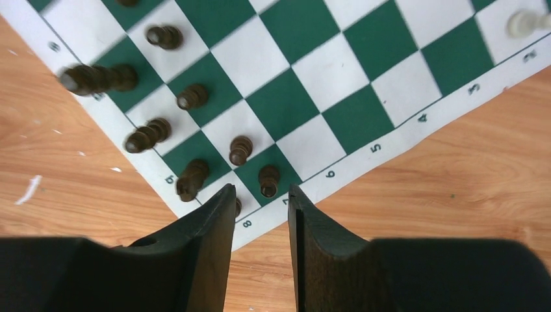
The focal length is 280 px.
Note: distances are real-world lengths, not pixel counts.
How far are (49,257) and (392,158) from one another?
20.4 cm

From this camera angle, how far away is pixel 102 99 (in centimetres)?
18.9

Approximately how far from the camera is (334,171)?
205 mm

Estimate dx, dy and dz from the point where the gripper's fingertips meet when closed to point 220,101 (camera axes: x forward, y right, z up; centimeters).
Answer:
(3.9, -2.9, 5.5)

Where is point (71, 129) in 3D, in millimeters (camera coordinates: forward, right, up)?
(197, -143, 18)

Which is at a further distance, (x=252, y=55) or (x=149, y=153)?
(x=149, y=153)

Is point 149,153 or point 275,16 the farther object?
point 149,153

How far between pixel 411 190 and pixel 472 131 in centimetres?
5.8

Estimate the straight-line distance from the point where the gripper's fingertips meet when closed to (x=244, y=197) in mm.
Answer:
66

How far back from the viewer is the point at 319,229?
0.278 ft

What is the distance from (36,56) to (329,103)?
195mm

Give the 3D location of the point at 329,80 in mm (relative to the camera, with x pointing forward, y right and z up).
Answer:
(184, 37, 49)

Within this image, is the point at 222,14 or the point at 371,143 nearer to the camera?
the point at 222,14

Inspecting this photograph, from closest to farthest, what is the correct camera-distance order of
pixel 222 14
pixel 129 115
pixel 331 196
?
pixel 222 14 < pixel 129 115 < pixel 331 196

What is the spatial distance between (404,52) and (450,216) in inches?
5.20

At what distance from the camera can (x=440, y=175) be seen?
0.676 feet

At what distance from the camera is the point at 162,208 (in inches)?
8.50

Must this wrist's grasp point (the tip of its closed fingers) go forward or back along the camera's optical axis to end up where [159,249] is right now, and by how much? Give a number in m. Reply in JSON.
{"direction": "back", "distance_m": 0.085}

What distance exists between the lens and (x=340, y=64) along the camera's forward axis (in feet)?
0.592

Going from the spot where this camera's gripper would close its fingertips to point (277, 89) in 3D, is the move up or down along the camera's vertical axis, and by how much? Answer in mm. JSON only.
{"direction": "up", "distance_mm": 63}

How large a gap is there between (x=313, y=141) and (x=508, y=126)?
13.7cm

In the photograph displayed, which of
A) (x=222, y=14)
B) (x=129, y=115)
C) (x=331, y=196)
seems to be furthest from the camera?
(x=331, y=196)

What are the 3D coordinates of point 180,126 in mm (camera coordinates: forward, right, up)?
(194, -64, 19)

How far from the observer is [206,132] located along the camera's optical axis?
19.5 centimetres

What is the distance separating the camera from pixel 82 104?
190 millimetres

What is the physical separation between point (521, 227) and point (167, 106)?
285 millimetres

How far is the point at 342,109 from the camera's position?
19.0 cm
